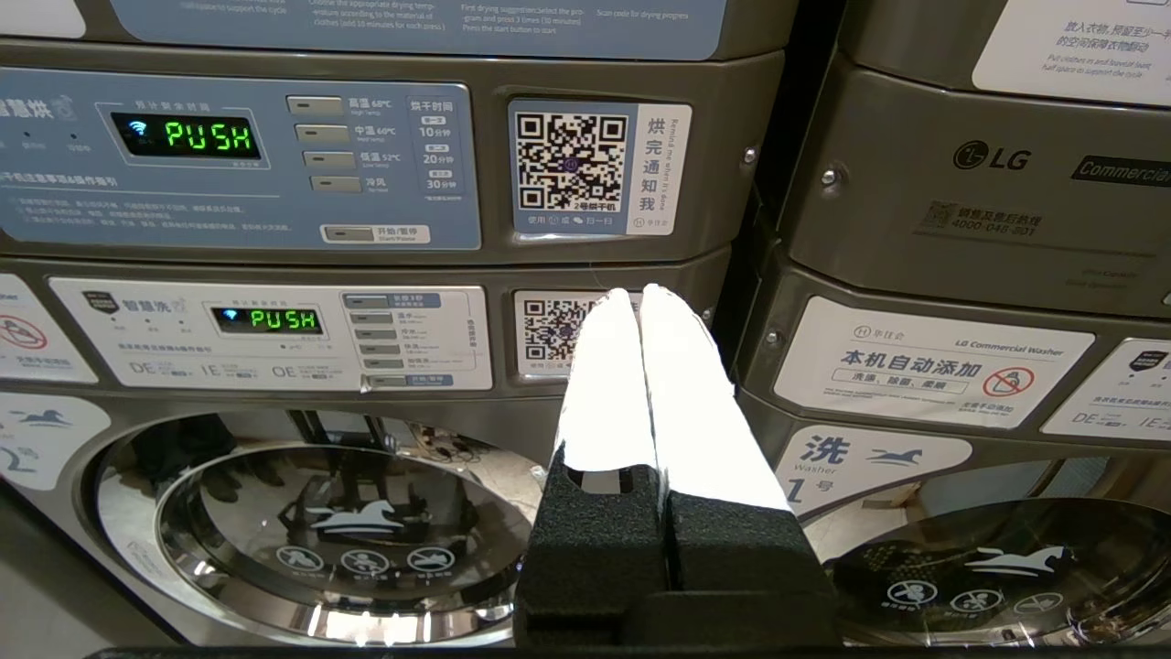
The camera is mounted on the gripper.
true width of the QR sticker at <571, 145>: 0.061 metres
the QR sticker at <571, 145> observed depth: 0.330 metres
